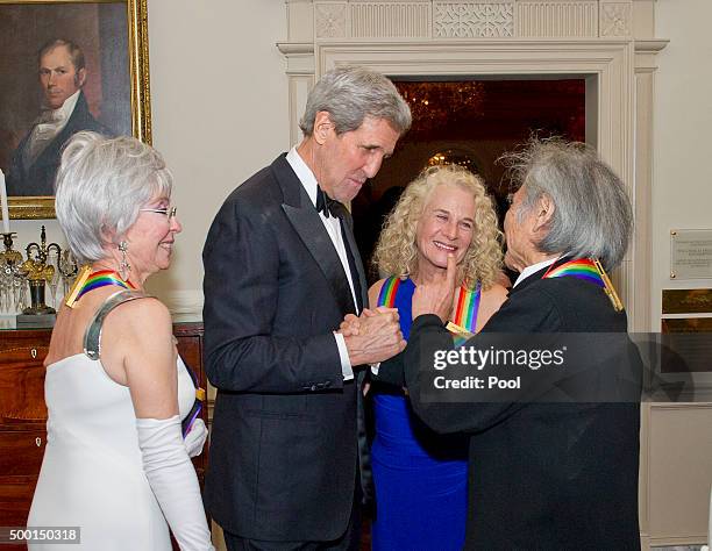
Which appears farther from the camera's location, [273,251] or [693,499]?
[693,499]

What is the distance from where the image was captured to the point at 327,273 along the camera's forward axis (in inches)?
86.2

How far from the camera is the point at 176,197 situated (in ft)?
14.2

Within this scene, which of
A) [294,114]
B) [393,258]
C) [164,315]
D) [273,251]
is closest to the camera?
[164,315]

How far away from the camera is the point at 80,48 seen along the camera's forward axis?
13.5ft

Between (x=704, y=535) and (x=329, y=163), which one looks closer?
(x=329, y=163)

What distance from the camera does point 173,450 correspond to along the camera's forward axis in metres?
1.79

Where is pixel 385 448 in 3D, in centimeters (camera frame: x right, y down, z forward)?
(10, 60, 299)

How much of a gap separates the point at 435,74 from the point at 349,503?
2700 mm

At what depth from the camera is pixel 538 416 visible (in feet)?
6.12

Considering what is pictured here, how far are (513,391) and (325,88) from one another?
960mm

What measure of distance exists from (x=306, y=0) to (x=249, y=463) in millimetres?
2772

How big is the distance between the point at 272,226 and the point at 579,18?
287cm

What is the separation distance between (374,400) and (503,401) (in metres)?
1.26

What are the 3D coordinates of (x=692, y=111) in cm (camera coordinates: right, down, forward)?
(178, -87, 453)

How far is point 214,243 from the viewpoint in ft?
7.00

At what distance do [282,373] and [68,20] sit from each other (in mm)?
2778

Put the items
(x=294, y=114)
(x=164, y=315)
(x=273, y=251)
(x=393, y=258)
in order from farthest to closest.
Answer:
(x=294, y=114)
(x=393, y=258)
(x=273, y=251)
(x=164, y=315)

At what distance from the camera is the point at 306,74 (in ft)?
14.1

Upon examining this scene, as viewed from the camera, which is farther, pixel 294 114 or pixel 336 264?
pixel 294 114

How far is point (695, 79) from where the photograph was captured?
4.50 m

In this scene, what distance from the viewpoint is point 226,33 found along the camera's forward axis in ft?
14.1

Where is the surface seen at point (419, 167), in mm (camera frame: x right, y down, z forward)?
(761, -1292, 10289)
